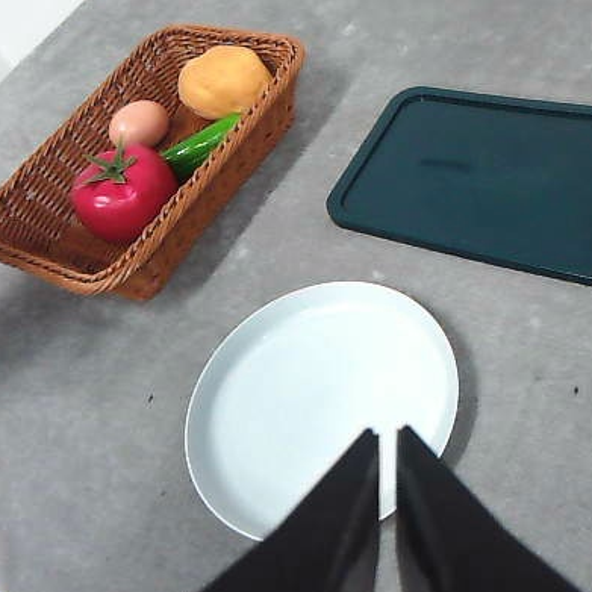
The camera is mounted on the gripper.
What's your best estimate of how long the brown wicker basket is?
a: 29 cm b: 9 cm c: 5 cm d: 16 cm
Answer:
a
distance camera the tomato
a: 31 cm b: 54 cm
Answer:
b
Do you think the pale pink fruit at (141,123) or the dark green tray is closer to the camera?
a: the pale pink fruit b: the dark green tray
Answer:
b
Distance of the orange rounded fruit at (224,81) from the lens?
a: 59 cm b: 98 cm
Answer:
a
